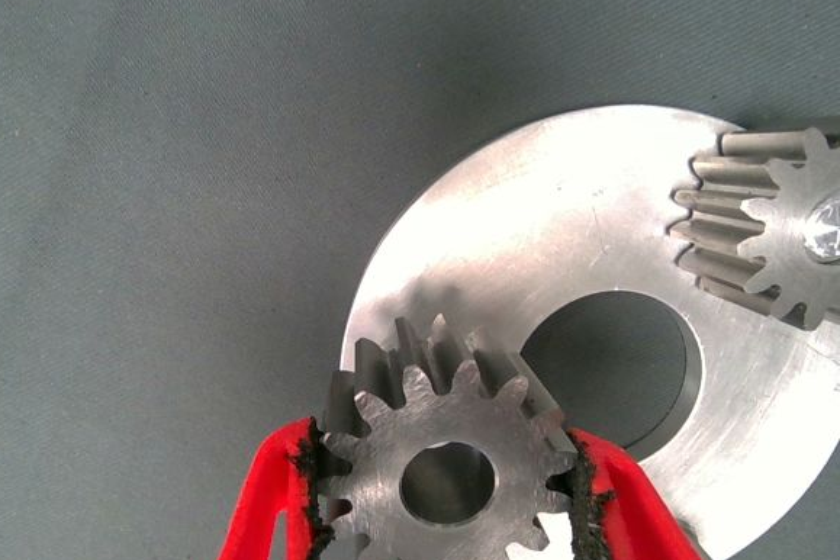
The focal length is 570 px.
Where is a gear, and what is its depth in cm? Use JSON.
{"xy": [782, 231], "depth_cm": 10.9}
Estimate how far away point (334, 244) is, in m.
0.139
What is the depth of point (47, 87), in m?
0.127
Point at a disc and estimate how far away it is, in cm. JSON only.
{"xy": [565, 244], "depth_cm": 13.5}
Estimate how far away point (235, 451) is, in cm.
15.1
